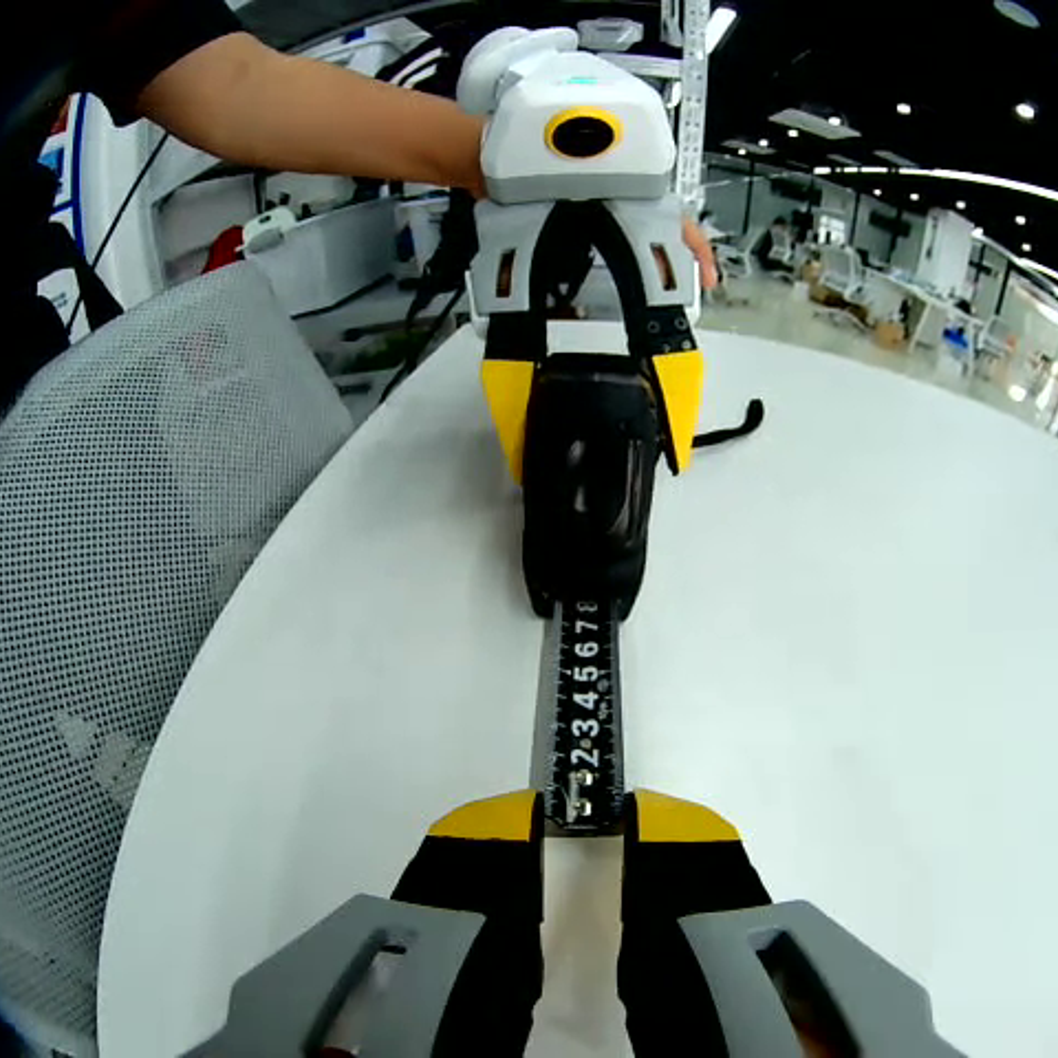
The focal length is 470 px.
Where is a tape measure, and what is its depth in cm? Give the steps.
Pixel: (587, 732)
Edge pixels: (552, 717), (621, 716)
Span in pixels = √((621 − 552)² + (717 − 716)²) = 69 px
Physical span ≈ 2.1 cm
Distance from the camera = focal length × physical span ÷ span in pixels = 470 × 2.1 ÷ 69 = 14.3 cm
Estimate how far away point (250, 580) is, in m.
0.190
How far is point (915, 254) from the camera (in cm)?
334.7
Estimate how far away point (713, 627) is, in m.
0.182
